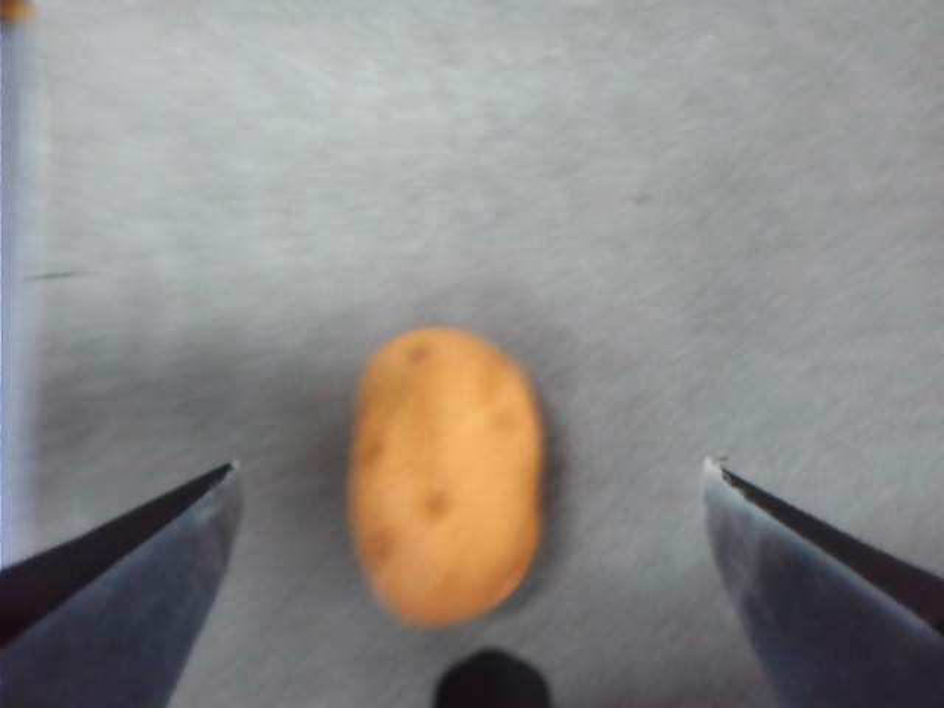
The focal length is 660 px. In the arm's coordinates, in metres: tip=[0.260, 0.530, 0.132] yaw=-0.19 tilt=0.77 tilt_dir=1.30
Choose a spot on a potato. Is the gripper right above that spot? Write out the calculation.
Potato: at (444, 486)
Spot straight below the gripper: (467, 519)
Error right in the picture ≈ -0.007 m
Error up in the picture ≈ 0.009 m
Picture right, in the arm's axes = (cos(yaw), sin(yaw)) = (cos(-0.19), sin(-0.19)) = (0.982, -0.189)
Picture up, in the arm's axes = (-sin(yaw), cos(yaw)) = (0.189, 0.982)
Move = error right · picture right + error up · picture up = -0.007 · (0.982, -0.189) + 0.009 · (0.189, 0.982) = (-0.005, 0.010) m
Goal = tip + move = (0.260, 0.530) + (-0.005, 0.010) = (0.255, 0.540) m
Length of the move = √((-0.005)² + 0.010²) = 0.011 m
Lined up (within 0.02 m)? 0.011 < 0.02, so yes
